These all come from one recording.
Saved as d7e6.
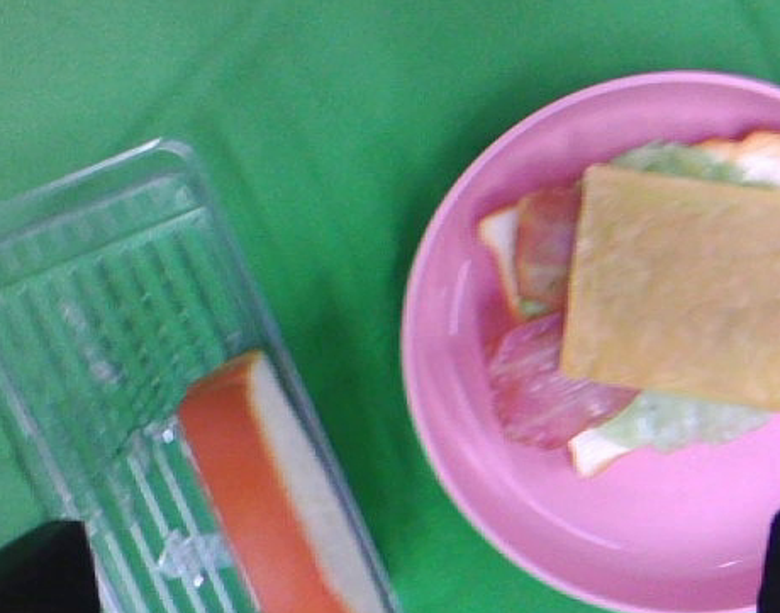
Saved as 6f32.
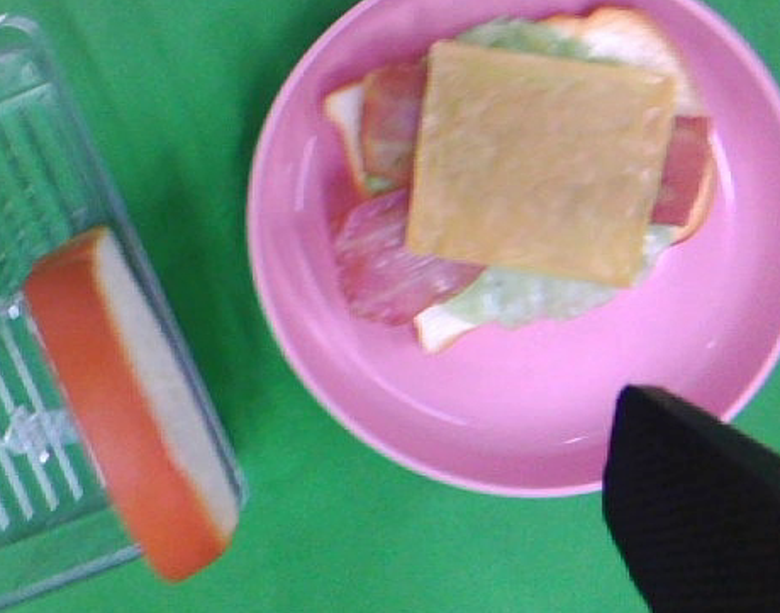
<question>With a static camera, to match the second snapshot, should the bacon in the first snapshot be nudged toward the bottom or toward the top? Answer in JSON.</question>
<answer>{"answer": "toward the top"}</answer>
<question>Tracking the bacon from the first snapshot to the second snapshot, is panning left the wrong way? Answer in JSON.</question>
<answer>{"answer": "no"}</answer>
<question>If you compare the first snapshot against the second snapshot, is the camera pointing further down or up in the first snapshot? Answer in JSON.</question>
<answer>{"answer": "up"}</answer>
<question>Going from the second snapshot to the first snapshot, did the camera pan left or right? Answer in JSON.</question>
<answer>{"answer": "left"}</answer>
